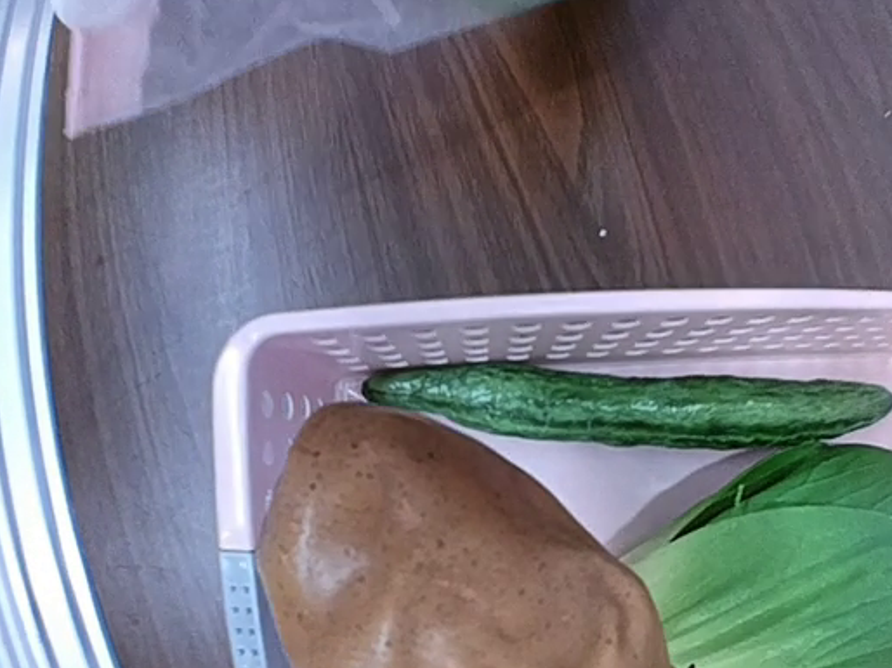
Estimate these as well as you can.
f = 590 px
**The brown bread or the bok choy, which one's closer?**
the brown bread

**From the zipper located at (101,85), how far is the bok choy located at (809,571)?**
approximately 0.403 m

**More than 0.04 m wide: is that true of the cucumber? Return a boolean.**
false

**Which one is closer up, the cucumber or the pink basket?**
the pink basket

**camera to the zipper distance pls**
approximately 0.238 m

